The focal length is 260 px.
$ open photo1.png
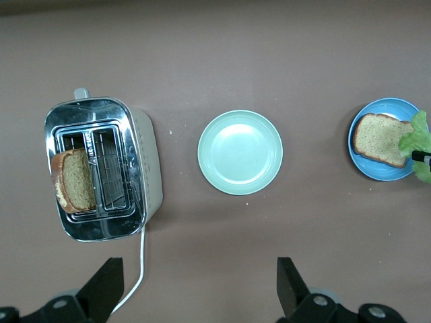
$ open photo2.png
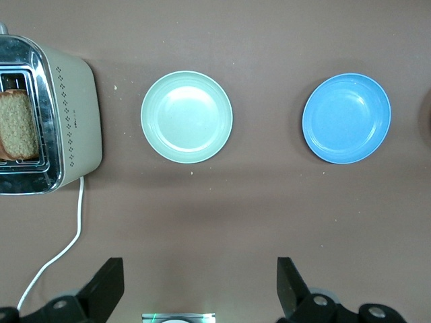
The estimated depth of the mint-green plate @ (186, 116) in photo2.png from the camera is 0.580 meters.
